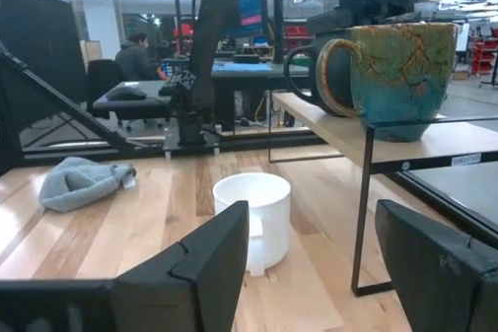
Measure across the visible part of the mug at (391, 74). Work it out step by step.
True span ≈ 12.5 cm
Opposite edges: (316, 78), (450, 71)
Apparent span = sqrt((450 - 316)^2 + (78 - 71)^2) = 134 px
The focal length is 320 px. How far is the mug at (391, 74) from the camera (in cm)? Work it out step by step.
Depth = focal length * true span / apparent span = 320 * 12.5 / 134 = 29.9 cm
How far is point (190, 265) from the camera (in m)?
0.063
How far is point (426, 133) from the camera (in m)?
0.366
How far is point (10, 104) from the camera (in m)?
0.626
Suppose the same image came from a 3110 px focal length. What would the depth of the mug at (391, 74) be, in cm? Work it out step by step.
Depth = focal length * true span / apparent span = 3110 * 12.5 / 134 = 290.1 cm
